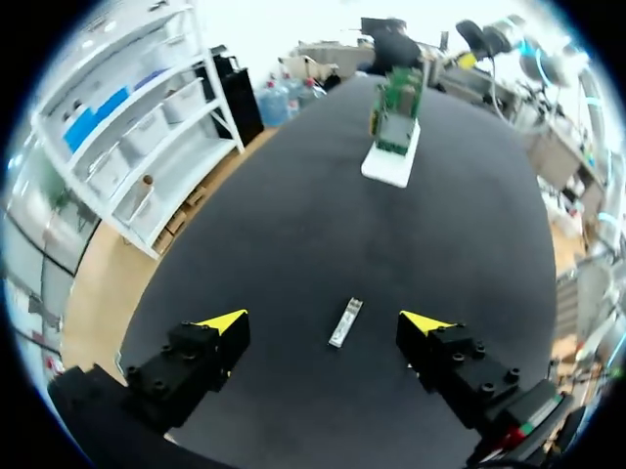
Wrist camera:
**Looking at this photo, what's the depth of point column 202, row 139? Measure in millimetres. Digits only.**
1548

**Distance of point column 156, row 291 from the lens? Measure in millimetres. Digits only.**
240

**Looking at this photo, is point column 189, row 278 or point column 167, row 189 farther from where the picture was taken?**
point column 167, row 189

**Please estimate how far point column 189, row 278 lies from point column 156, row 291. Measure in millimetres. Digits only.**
74

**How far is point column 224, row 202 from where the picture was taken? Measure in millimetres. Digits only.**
318

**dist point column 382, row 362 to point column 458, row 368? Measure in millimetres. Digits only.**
163

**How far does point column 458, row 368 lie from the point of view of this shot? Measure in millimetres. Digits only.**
49

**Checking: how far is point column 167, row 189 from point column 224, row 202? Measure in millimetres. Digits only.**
1412

